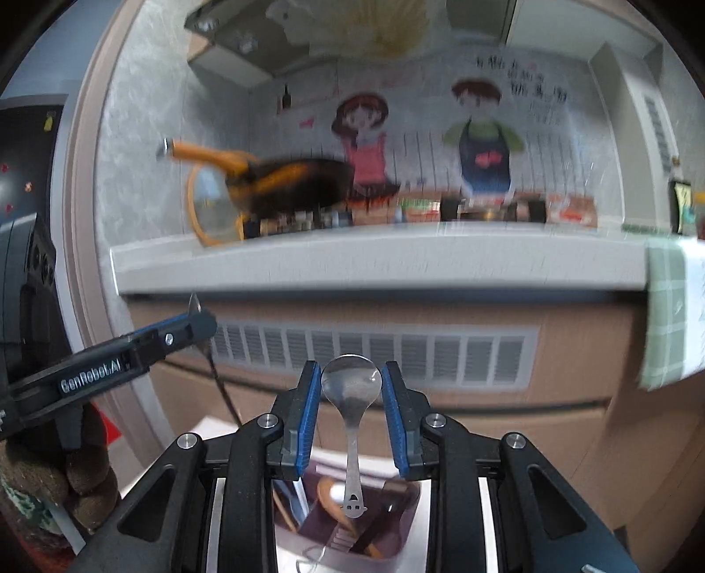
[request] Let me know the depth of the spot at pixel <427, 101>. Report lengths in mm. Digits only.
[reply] 671
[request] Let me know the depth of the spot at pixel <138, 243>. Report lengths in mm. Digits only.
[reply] 520
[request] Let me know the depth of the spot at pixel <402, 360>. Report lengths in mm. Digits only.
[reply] 310
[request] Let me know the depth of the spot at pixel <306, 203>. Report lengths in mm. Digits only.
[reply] 540
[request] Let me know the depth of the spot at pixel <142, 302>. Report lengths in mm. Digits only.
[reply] 477
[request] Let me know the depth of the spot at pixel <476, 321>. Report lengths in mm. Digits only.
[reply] 272
